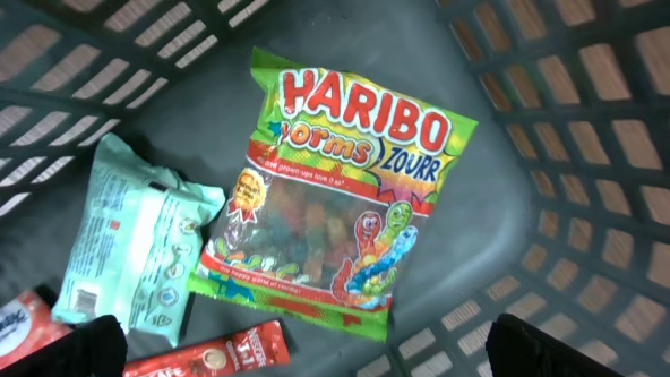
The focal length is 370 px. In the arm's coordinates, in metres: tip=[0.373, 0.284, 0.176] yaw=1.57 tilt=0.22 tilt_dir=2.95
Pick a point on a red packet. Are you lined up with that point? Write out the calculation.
Red packet: pixel (248, 350)
Spot straight below the gripper: (298, 210)
Gap right in the picture ≈ -0.036 m
Gap up in the picture ≈ -0.111 m
Picture right, in the arm's axes = (cos(yaw), sin(yaw)) = (cos(1.57), sin(1.57)) = (0.001, 1.000)
Picture up, in the arm's axes = (-sin(yaw), cos(yaw)) = (-1.000, 0.001)
Move = gap right · picture right + gap up · picture up = -0.036 · (0.001, 1.000) + (-0.111) · (-1.000, 0.001) = (0.111, -0.036) m
Goal = tip + move = (0.373, 0.284) + (0.111, -0.036) = (0.484, 0.248) m
Distance to move = √(0.111² + (-0.036)²) = 0.117 m
Lined up (within 0.02 m)? 0.117 ≥ 0.02, so no
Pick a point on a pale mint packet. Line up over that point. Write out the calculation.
Pale mint packet: pixel (147, 210)
Spot straight below the gripper: (298, 210)
Gap right in the picture ≈ -0.087 m
Gap up in the picture ≈ 0.002 m
Picture right, in the arm's axes = (cos(yaw), sin(yaw)) = (cos(1.57), sin(1.57)) = (0.001, 1.000)
Picture up, in the arm's axes = (-sin(yaw), cos(yaw)) = (-1.000, 0.001)
Move = gap right · picture right + gap up · picture up = -0.087 · (0.001, 1.000) + 0.002 · (-1.000, 0.001) = (-0.002, -0.087) m
Goal = tip + move = (0.373, 0.284) + (-0.002, -0.087) = (0.371, 0.197) m
Distance to move = √((-0.002)² + (-0.087)²) = 0.087 m
Already lined up (within 0.02 m)? 0.087 ≥ 0.02, so no
